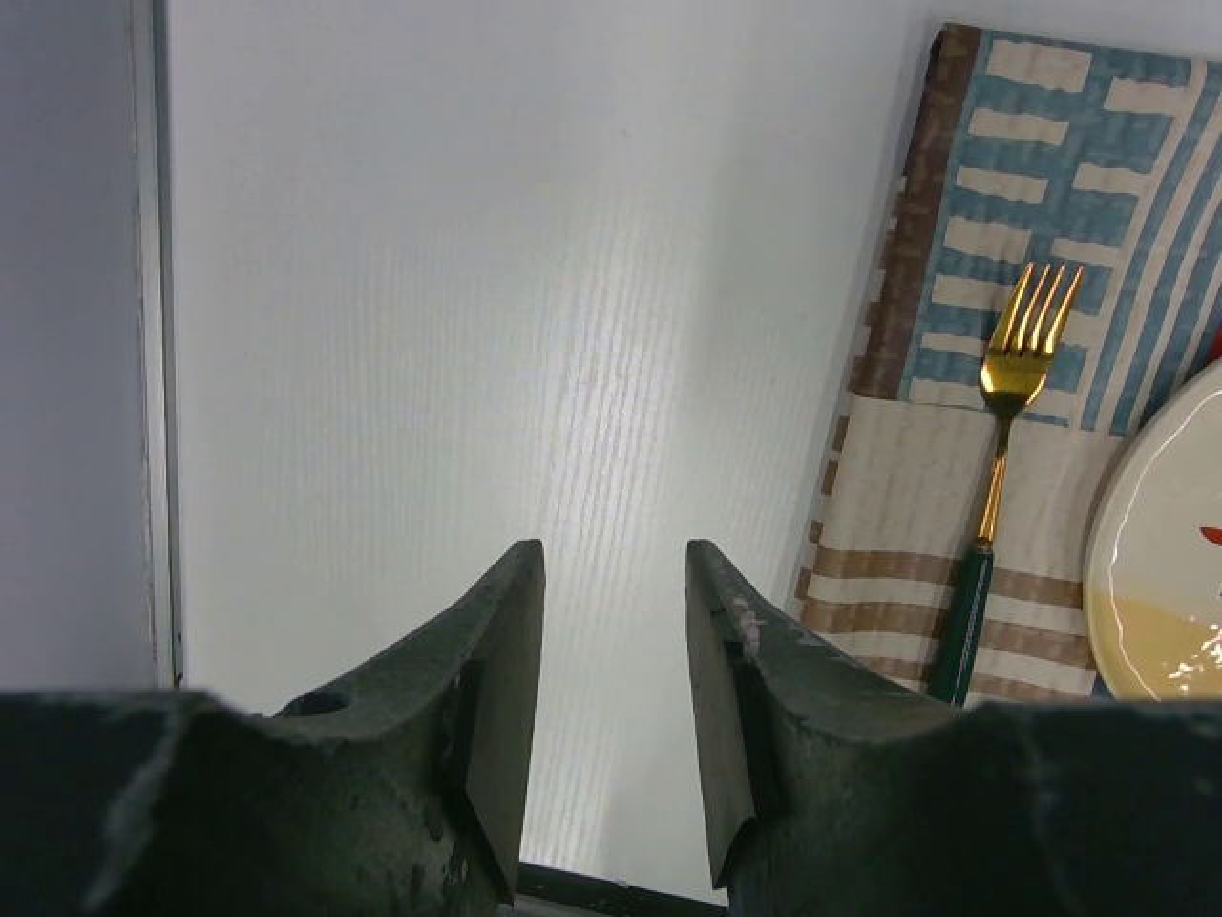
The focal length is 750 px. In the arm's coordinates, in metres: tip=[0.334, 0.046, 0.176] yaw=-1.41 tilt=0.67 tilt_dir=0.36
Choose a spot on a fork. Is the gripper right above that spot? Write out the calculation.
Fork: at (1003, 459)
Spot straight below the gripper: (675, 415)
Offset right in the image ≈ 0.128 m
Offset up in the image ≈ -0.014 m
Image right, in the arm's axes = (cos(yaw), sin(yaw)) = (cos(-1.41), sin(-1.41)) = (0.160, -0.987)
Image up, in the arm's axes = (-sin(yaw), cos(yaw)) = (0.987, 0.160)
Move = offset right × image right + offset up × image up = 0.128 × (0.160, -0.987) + (-0.014) × (0.987, 0.160) = (0.007, -0.129) m
New position = tip + move = (0.334, 0.046) + (0.007, -0.129) = (0.341, -0.083) m
Distance to move = √(0.007² + (-0.129)²) = 0.129 m
Lined up (within 0.02 m)? 0.129 ≥ 0.02, so no
